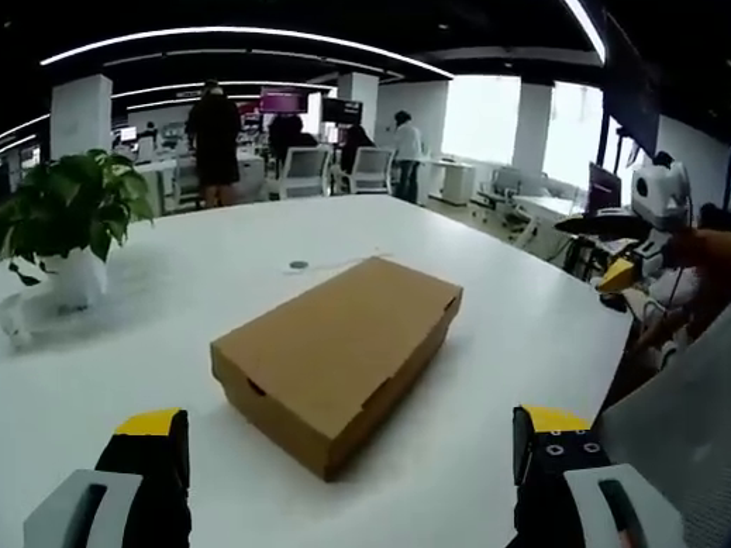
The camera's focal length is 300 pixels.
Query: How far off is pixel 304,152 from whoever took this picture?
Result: 255.5 centimeters
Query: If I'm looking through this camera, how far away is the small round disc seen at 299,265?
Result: 63.3 centimeters
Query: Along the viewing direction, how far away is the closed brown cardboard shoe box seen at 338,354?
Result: 27.0 centimeters
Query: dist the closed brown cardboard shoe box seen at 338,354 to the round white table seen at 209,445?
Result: 17.4 centimeters
